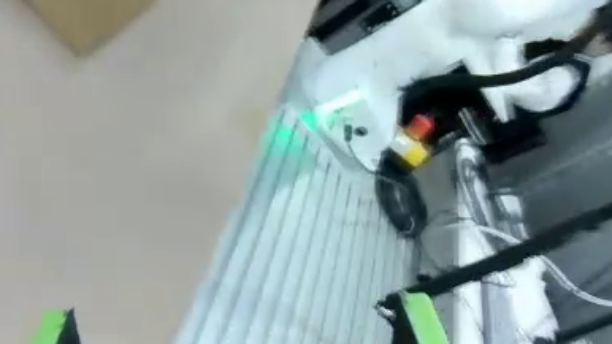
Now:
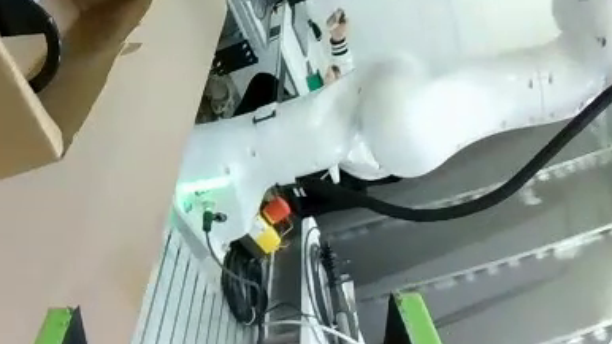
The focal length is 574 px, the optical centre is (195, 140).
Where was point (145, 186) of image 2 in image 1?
[256, 69]
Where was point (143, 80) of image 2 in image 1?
[248, 1]
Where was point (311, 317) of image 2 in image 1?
[467, 220]
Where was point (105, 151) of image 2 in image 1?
[218, 42]
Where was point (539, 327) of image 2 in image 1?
out of view
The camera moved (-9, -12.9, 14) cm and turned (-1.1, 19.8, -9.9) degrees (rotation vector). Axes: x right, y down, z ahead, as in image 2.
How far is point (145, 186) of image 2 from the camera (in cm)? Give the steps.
In image 1: (256, 69)
Lens distortion: small
Corrected for the turn = (256, 69) rotated by (1.1, -19.8, 9.9) degrees = (68, 51)
Disparity in y = 51 - 186 = -135 px
Pixels from centre = 51 - 140 = -89 px
Depth = (focal length * move down - pixels from centre * move ahead) / disparity = (574 * (-12.9) - (-89) * 14) / (-135) = (-7404.6 - (-1246)) / (-135) = -6158.6 / (-135) = 45.6 cm
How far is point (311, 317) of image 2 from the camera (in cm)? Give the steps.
In image 1: (467, 220)
Lens distortion: too large to triangulate
Depth by eye ~ 97.1 cm
